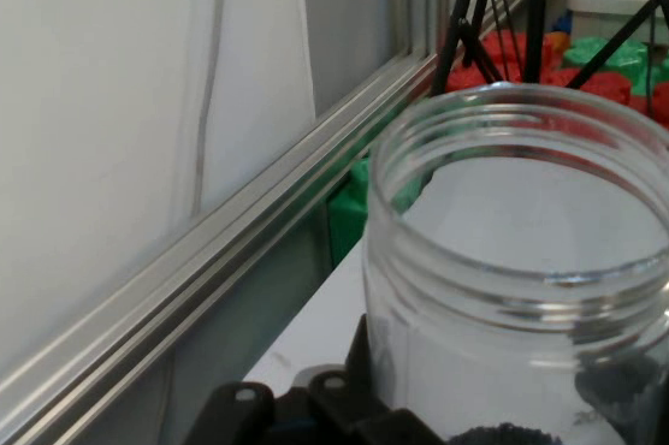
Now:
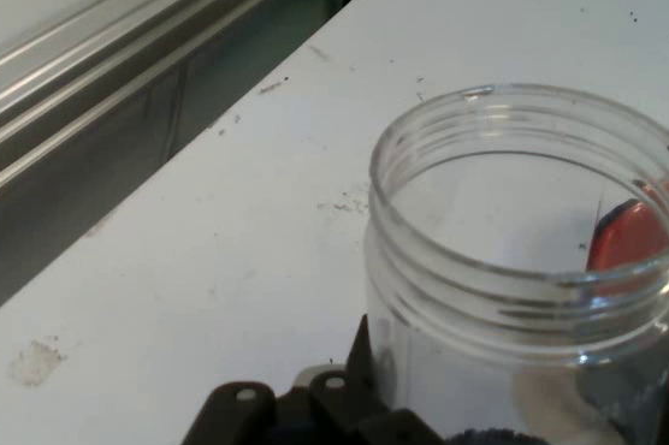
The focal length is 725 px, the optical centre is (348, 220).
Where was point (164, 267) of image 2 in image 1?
out of view
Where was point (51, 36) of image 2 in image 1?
[38, 361]
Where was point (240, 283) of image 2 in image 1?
out of view
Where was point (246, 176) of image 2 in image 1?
out of view
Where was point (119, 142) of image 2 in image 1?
[112, 424]
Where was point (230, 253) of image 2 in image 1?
out of view
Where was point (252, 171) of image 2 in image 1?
out of view
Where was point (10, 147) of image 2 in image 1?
out of view
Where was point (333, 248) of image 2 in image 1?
out of view
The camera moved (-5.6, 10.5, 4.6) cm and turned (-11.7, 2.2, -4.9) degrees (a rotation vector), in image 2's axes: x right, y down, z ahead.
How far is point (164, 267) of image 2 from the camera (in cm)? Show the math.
Same point in image 1: out of view, so can't triangulate
Depth by eye ≈ 36.2 cm
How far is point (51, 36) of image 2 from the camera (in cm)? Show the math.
Same point in image 1: (38, 361)
Lens distortion: small
With the camera's turn undone = (38, 361) rotated by (11.7, -2.2, 4.9) degrees = (5, 184)
Parallax in y = 184 − 36 = 148 px
Pixels from centre = 184 − 220 = -36 px
Depth = (focal length × move down − pixels from centre × move ahead) ÷ parallax = (725 × 10.5 − (-36) × 4.6) ÷ 148 = (7612.5 − (-165.6)) ÷ 148 = 7778.1 ÷ 148 = 52.6 cm
